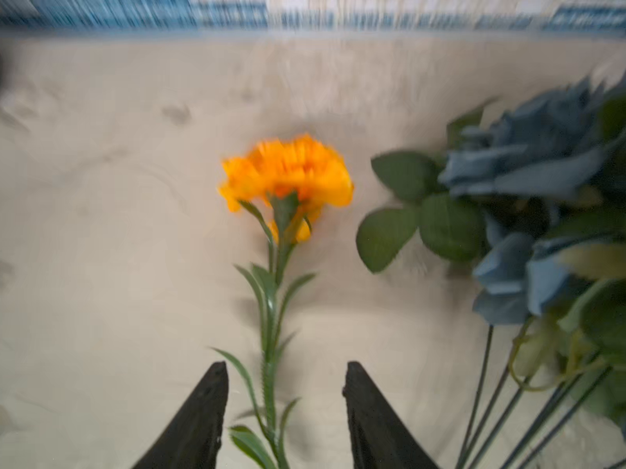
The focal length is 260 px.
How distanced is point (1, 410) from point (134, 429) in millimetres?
82

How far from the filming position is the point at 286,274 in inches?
6.93

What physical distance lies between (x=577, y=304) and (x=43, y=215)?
30.3cm

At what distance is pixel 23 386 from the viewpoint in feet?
0.474

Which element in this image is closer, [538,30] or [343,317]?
[343,317]

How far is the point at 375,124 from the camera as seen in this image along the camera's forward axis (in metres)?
0.209

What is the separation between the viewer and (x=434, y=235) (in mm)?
168

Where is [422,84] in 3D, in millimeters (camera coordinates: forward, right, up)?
(221, 86, 113)

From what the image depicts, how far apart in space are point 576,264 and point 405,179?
10.0 centimetres

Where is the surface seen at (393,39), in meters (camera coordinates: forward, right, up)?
(0.232, 0.067, 0.156)

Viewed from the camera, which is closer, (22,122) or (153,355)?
(153,355)

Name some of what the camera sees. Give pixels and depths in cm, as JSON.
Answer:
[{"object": "orange flower", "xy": [286, 170], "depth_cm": 12.7}]

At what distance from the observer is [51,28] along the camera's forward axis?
0.221 metres

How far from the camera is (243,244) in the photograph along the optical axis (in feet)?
0.583

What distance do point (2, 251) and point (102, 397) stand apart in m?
0.118

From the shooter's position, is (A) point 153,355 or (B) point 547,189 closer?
(B) point 547,189

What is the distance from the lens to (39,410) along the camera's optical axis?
143 mm

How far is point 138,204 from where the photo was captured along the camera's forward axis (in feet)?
0.578
